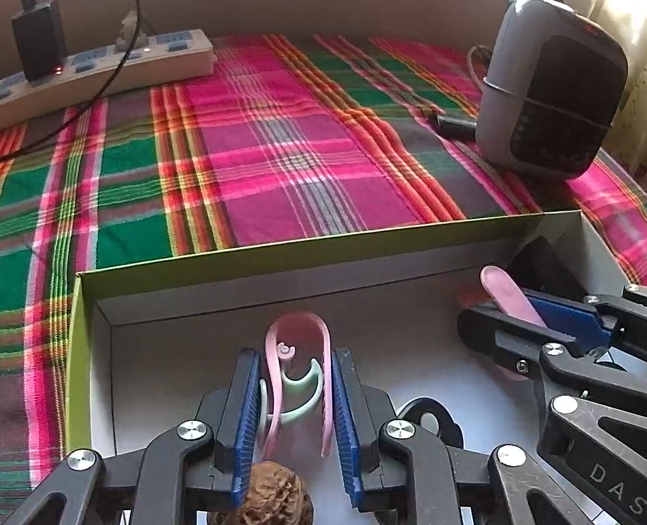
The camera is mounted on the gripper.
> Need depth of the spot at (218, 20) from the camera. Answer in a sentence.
The camera is 359 millimeters from the spot at (218, 20).
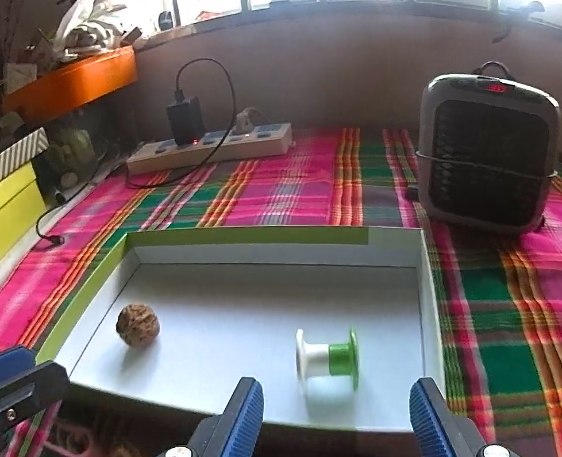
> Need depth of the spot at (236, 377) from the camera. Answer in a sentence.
The camera is 190 millimeters from the spot at (236, 377).
